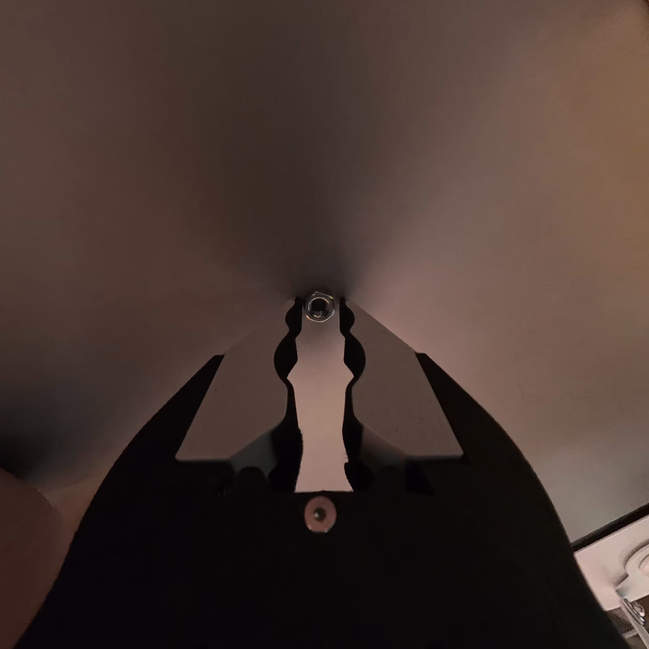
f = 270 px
> Quick one: pixel x=630, y=518 or pixel x=408, y=304, which is farther out from the camera?
pixel x=630, y=518
> Which is nearer to us in this shot, pixel x=566, y=296 or pixel x=33, y=89?
pixel x=33, y=89
> So is pixel x=327, y=283 further from the camera than 30 cm, would you say? (Y/N)
N
> How far back from the lens is pixel x=297, y=52 in cm? Roughly is fine. Leave out the unit.
11
> Work out how far pixel x=630, y=518 is from pixel x=297, y=52. Use cm. Roughly is fine. Leave out the unit.
46
> Does the gap between the lens and pixel x=43, y=203 exceed 5 cm? (Y/N)
Y
